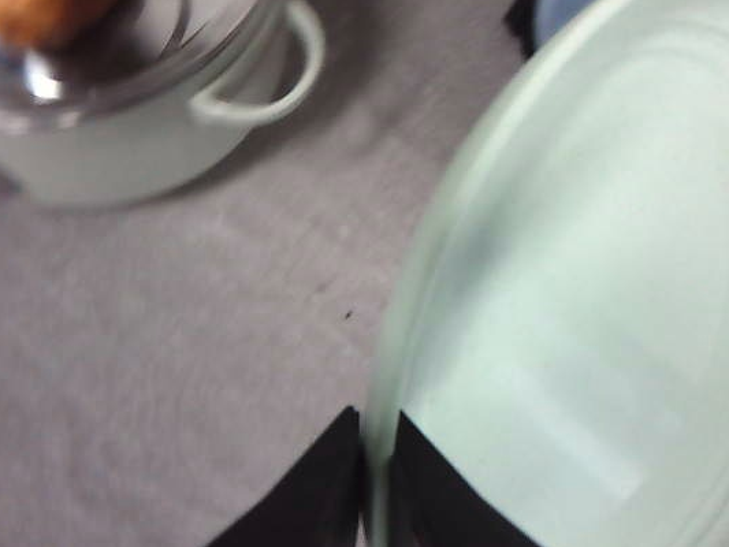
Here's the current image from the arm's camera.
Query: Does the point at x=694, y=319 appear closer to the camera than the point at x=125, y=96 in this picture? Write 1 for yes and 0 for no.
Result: 1
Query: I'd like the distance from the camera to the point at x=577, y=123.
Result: In camera coordinates, the point at x=577, y=123 has a depth of 134 millimetres.
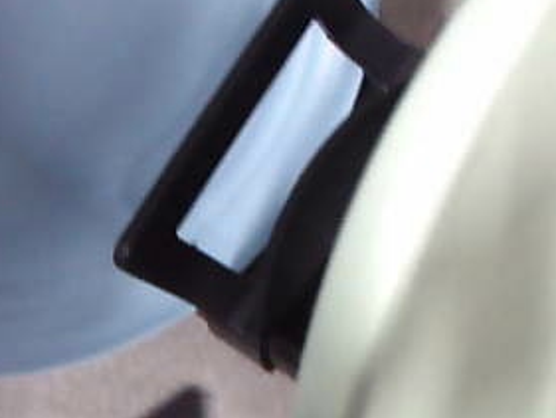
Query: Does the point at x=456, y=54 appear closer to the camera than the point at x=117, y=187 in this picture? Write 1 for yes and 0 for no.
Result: 1
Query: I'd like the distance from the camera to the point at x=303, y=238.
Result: In camera coordinates, the point at x=303, y=238 has a depth of 290 millimetres.
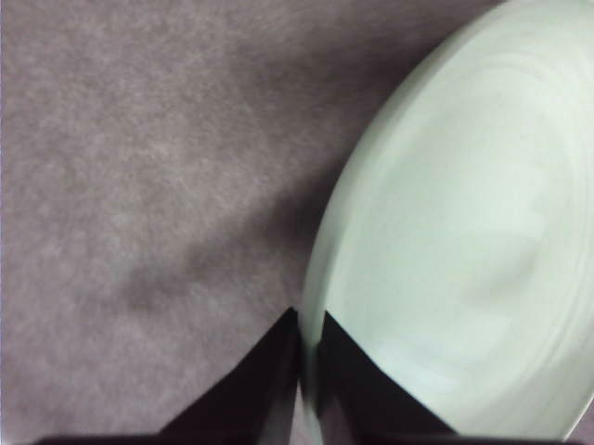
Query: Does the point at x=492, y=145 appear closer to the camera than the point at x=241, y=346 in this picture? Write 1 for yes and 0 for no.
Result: 1
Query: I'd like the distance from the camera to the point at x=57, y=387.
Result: In camera coordinates, the point at x=57, y=387 has a depth of 159 millimetres.
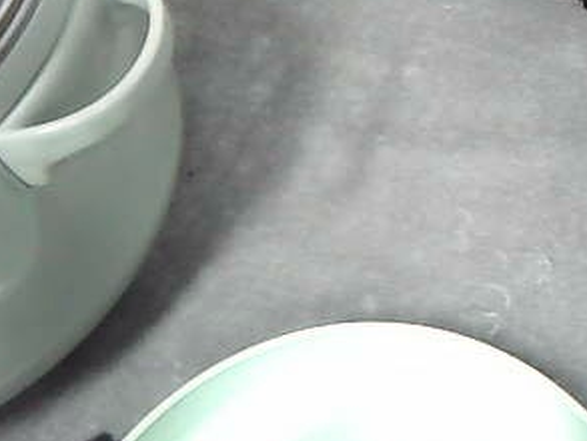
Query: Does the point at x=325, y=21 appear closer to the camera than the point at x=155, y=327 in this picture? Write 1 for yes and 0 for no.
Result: 0
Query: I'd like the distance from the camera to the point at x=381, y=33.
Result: In camera coordinates, the point at x=381, y=33 has a depth of 431 millimetres.
